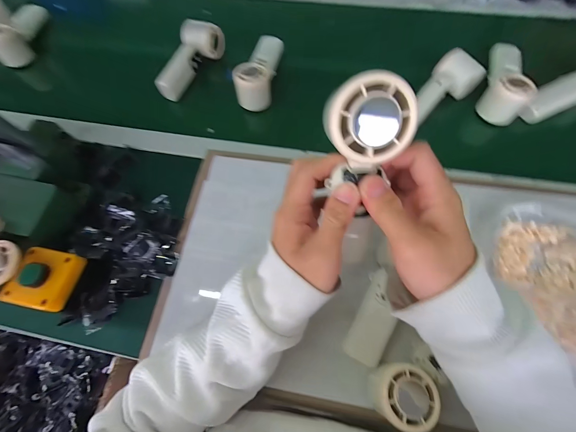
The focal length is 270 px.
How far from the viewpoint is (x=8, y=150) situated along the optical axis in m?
0.37

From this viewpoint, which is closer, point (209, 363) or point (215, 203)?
point (209, 363)

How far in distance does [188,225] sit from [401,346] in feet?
1.05

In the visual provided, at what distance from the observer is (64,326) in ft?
1.15

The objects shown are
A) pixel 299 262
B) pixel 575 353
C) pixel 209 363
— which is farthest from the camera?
pixel 575 353

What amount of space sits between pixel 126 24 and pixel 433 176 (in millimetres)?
883

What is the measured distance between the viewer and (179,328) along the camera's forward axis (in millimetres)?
356

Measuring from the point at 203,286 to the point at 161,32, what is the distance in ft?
2.48

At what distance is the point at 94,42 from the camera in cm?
67.0

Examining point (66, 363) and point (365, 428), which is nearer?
point (365, 428)

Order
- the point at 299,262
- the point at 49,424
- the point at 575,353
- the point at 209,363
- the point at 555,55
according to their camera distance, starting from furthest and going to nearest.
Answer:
1. the point at 555,55
2. the point at 49,424
3. the point at 575,353
4. the point at 209,363
5. the point at 299,262

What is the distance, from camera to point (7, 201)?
0.36 metres

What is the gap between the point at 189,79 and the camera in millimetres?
497

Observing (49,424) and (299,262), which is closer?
(299,262)

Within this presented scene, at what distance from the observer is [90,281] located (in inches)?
14.14

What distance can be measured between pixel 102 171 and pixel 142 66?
1.578 feet

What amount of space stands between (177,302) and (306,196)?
0.837 ft

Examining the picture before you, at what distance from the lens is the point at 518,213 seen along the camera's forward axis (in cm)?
35.4

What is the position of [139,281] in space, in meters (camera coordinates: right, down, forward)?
(-0.201, 0.088, 0.361)

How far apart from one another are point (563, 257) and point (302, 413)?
0.38 meters

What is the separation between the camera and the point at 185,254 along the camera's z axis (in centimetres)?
37.4

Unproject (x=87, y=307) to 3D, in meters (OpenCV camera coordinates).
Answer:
(-0.262, 0.120, 0.349)

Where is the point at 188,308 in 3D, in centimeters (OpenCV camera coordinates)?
(-13.6, 12.7, 36.6)
